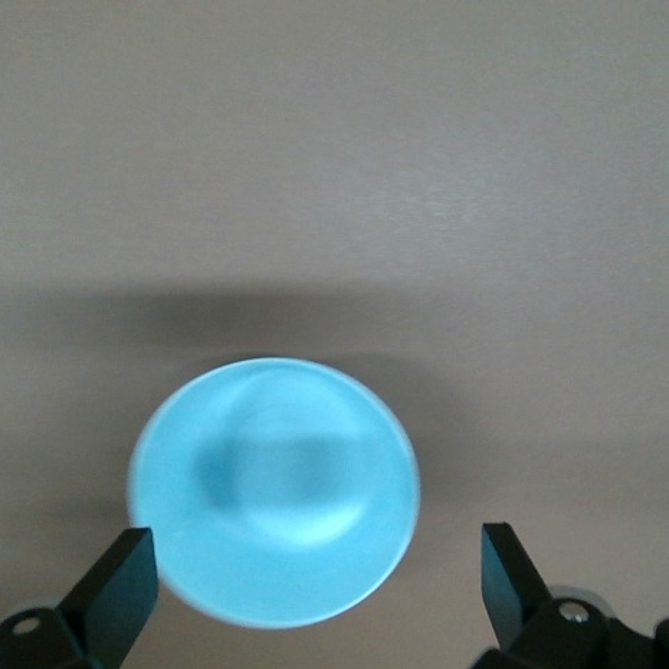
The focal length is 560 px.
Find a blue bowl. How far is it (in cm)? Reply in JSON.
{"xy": [275, 489], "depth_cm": 28.4}
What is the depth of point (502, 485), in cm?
28.5
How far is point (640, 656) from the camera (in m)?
0.101
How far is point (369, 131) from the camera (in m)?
0.257
